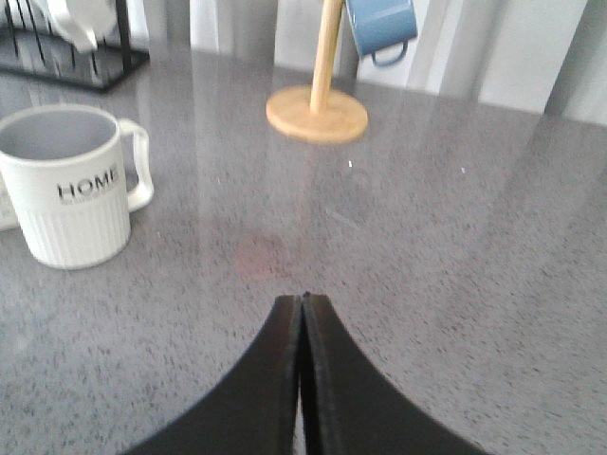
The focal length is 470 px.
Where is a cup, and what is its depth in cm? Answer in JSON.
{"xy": [62, 165], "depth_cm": 30.1}
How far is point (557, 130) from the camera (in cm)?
64.9
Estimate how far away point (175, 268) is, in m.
0.370
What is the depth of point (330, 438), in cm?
6.0
